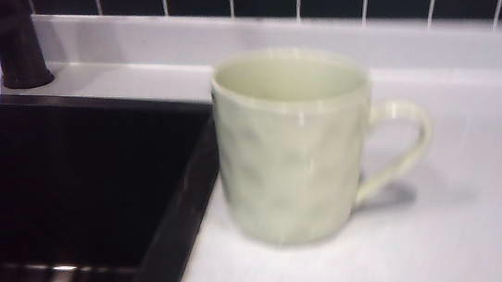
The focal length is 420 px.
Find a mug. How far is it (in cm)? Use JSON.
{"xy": [289, 146], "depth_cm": 21.3}
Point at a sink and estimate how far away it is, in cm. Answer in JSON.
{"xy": [83, 182], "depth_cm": 44.5}
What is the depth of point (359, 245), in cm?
26.2
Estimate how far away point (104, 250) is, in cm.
48.9
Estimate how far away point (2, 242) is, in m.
0.482
